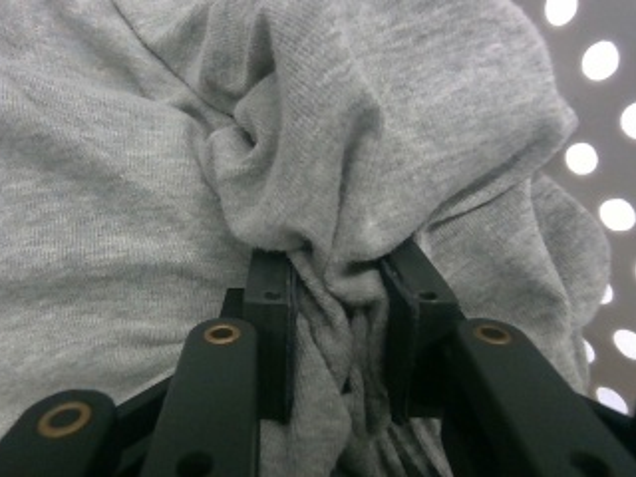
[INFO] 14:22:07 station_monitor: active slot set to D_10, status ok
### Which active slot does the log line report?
D_10

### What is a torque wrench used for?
Tightening fasteners to a set torque.

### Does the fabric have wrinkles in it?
Yes, it is creased and bunched up.

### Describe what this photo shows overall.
A black two-fingered gripper reaches in from the bottom of the view and pinches a bunched-up piece of grey fabric. The fabric fills most of the picture and is folded and creased around the fingers. On the right, a dark surface with bright round spots shows beyond it.

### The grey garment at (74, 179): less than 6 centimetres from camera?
no

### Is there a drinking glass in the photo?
No, there isn't.

